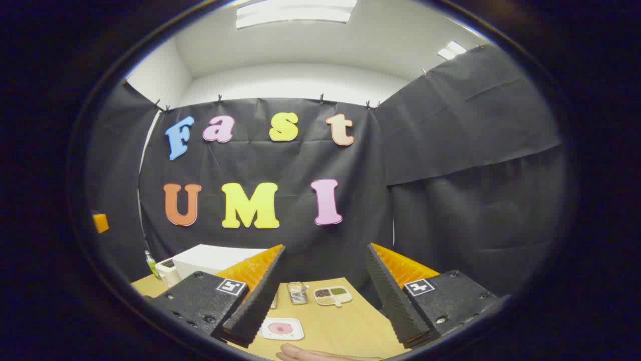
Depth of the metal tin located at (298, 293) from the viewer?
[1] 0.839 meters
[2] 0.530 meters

2

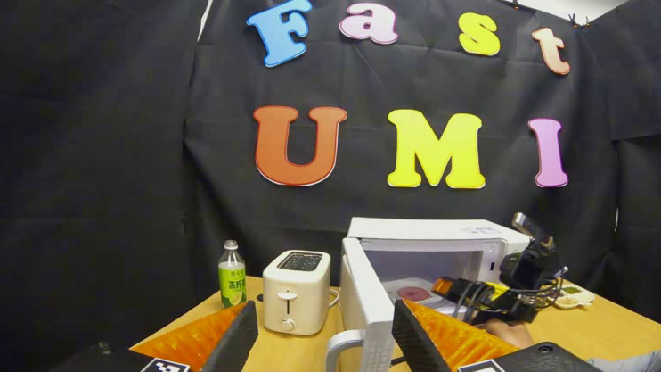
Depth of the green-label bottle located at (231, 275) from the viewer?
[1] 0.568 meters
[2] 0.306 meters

1

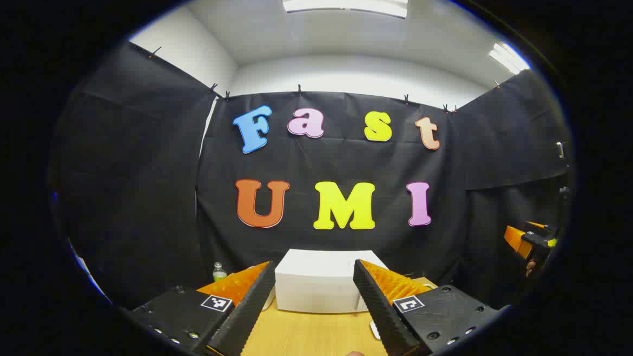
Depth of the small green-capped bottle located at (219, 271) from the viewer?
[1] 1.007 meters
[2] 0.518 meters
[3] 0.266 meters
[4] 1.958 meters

2

